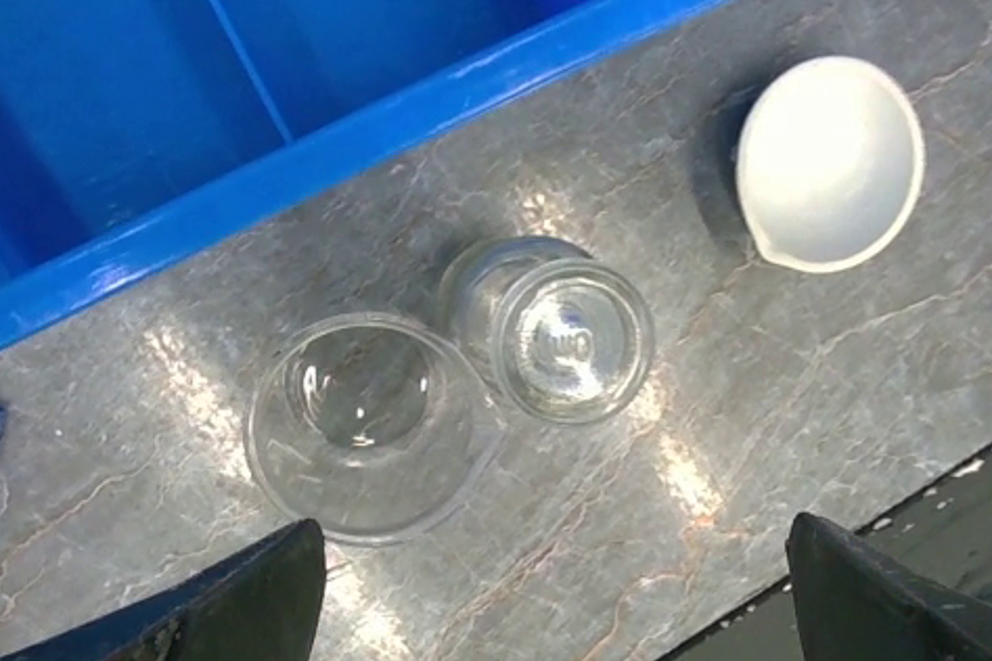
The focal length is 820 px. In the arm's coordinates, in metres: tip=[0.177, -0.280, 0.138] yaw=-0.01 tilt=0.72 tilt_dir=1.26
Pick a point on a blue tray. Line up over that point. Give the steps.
Blue tray: at (107, 99)
Going straight down, the gripper lands at: (463, 421)
Gap right in the image ≈ -0.096 m
Gap up in the image ≈ 0.095 m
Image right, in the arm's axes = (cos(yaw), sin(yaw)) = (cos(-0.01), sin(-0.01)) = (1.000, -0.010)
Image up, in the arm's axes = (-sin(yaw), cos(yaw)) = (0.010, 1.000)
Move = gap right * image right + gap up * image up = -0.096 * (1.000, -0.010) + 0.095 * (0.010, 1.000) = (-0.095, 0.096) m
Goal = tip + move = (0.177, -0.280) + (-0.095, 0.096) = (0.082, -0.184) m
Length of the move = sqrt((-0.095)^2 + 0.096^2) = 0.135 m
Already lined up (within 0.02 m)? 0.135 >= 0.02, so no
